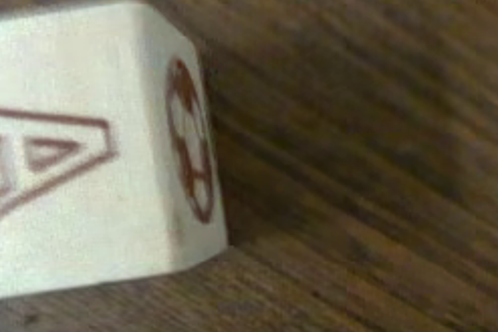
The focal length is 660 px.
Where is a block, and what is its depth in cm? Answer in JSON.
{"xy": [49, 127], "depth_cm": 7.0}
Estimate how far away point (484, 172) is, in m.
0.102
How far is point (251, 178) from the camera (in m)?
0.102
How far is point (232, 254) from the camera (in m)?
0.103
